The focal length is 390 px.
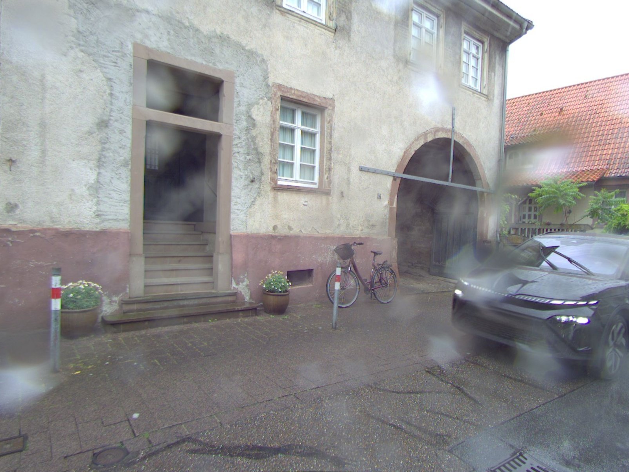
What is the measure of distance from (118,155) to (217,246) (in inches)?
73.6

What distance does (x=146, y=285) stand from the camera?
5.68 m

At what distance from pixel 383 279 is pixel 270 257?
2.57 metres

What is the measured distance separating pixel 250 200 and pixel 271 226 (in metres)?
0.56

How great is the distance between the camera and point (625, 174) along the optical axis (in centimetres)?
1663

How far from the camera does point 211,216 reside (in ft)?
22.0

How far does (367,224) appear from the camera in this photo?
8.08 meters

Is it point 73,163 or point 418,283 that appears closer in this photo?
point 73,163

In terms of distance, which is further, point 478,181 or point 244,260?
point 478,181

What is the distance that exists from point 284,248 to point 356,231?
5.93 feet

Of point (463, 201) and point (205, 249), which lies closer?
point (205, 249)

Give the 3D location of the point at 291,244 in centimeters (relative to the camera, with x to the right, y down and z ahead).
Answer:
(-40, 14, 688)

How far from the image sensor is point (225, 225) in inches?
246

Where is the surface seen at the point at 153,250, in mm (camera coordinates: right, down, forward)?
(-2658, 237, 6391)

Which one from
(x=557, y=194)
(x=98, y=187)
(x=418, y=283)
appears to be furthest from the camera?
(x=557, y=194)

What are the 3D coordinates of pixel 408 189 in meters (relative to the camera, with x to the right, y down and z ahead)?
(3.14, -1.50, 12.99)

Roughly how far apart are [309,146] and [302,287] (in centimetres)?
257

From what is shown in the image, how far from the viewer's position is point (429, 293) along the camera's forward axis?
352 inches

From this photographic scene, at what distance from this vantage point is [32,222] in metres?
4.67

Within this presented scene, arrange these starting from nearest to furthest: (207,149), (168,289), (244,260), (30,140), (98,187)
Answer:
1. (30,140)
2. (98,187)
3. (168,289)
4. (244,260)
5. (207,149)

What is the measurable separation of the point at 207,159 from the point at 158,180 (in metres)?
0.99

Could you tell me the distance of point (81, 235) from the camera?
4.95 m

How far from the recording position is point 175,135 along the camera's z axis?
24.5 ft
